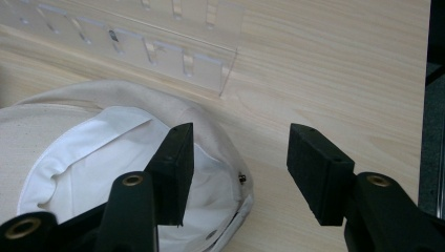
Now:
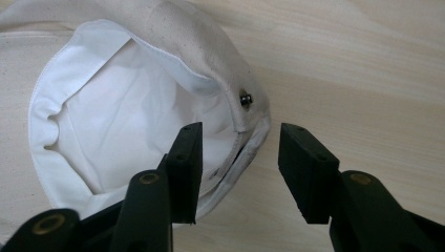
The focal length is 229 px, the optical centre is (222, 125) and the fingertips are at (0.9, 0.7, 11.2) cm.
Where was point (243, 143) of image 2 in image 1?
[237, 210]
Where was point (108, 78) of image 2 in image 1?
[116, 148]
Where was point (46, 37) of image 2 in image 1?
[79, 111]
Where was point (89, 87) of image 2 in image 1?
[97, 154]
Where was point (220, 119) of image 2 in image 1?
[209, 193]
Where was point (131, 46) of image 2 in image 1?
[145, 126]
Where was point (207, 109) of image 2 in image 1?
[198, 185]
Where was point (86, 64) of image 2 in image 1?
[102, 135]
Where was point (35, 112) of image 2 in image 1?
[39, 170]
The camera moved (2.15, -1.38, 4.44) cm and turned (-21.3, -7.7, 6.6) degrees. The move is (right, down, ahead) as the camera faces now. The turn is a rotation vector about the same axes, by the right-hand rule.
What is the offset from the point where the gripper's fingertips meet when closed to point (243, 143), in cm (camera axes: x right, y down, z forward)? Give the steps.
Same point in image 1: (237, 210)
Lens distortion: small
Corrected for the turn = (237, 210) rotated by (21.3, 7.7, -6.6) degrees = (271, 118)
Shift in x = 271 - 243 = 28 px
Pixels from centre = 271 - 222 = 49 px
Depth = (focal length * move right - pixels from centre * move ahead) / shift = (229 * 2.15 - 49 * 4.44) / 28 = (492.35 - 217.56) / 28 = 274.79 / 28 = 9.8 cm
Right of the camera = (x - centre x) * depth / focal length = (243 - 222) * 9.8 / 229 = 0.9 cm
Down from the camera = (y - centre y) * depth / focal length = (143 - 125) * 9.8 / 229 = 0.8 cm
Offset = (right, down, depth) - fingertips = (0.9, 0.8, 9.8) - (0.9, 0.7, 11.2) = (0.0, 0.1, -1.4) cm
Between the fingers? yes
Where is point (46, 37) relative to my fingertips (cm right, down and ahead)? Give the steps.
Same point in image 1: (79, 111)
Lens distortion: small
Corrected for the turn = (79, 111) rotated by (21.3, 7.7, -6.6) degrees = (104, 40)
Shift in x = 104 - 46 = 58 px
Pixels from centre = 104 - 222 = -118 px
Depth = (focal length * move right - pixels from centre * move ahead) / shift = (229 * 2.15 - (-118) * 4.44) / 58 = (492.35 - (-523.92)) / 58 = 1016.27 / 58 = 17.5 cm
Right of the camera: about -13.5 cm
Down from the camera: about -6.9 cm
Offset = (right, down, depth) - fingertips = (-13.5, -6.9, 17.5) - (0.9, 0.7, 11.2) = (-14.4, -7.6, 6.3) cm
Between the fingers? no
